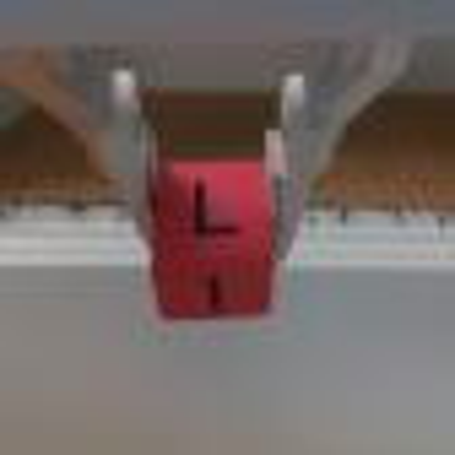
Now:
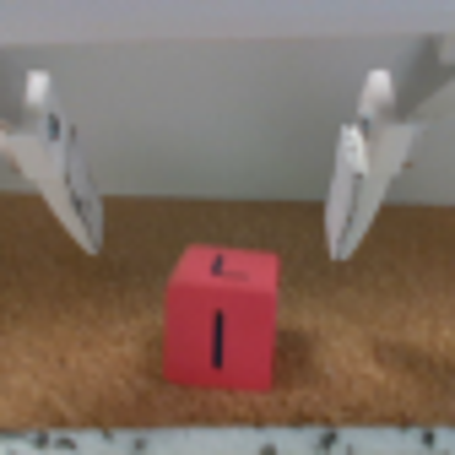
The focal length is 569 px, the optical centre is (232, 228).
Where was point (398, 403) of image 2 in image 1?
[382, 199]
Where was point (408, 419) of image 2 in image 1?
[386, 205]
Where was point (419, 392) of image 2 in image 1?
[395, 194]
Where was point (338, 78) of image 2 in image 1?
out of view
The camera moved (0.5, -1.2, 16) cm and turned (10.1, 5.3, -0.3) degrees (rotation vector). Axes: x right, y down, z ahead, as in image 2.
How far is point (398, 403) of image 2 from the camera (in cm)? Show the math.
In image 1: (382, 199)
Lens distortion: small
Corrected for the turn = (382, 199) rotated by (-10.1, -5.3, 0.3) degrees = (327, 300)
Parallax in y = 300 - 403 = -103 px
Pixels from centre = 300 - 228 = 72 px
Depth = (focal length * move down - pixels from centre * move ahead) / parallax = (569 * (-1.2) - 72 * 16) / (-103) = (-682.8 - 1152) / (-103) = -1834.8 / (-103) = 17.8 cm
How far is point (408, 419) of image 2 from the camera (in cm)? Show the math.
In image 1: (386, 205)
Lens distortion: small
Corrected for the turn = (386, 205) rotated by (-10.1, -5.3, 0.3) degrees = (332, 306)
Parallax in y = 306 - 419 = -113 px
Pixels from centre = 306 - 228 = 78 px
Depth = (focal length * move down - pixels from centre * move ahead) / parallax = (569 * (-1.2) - 78 * 16) / (-113) = (-682.8 - 1248) / (-113) = -1930.8 / (-113) = 17.1 cm
